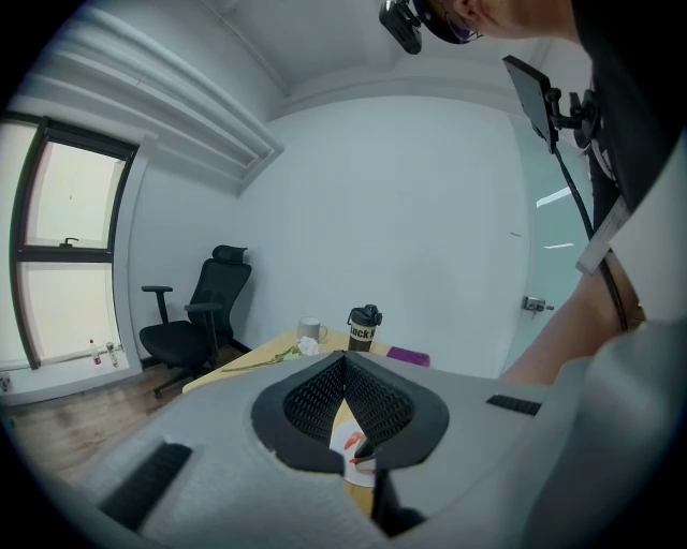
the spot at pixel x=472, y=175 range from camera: 80 centimeters.
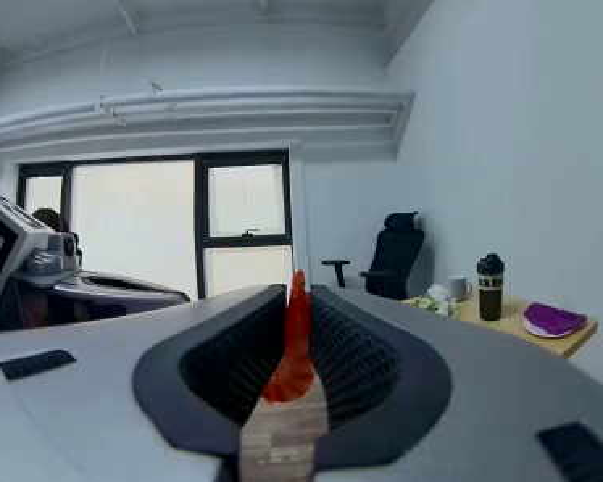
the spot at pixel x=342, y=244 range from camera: 224 centimeters.
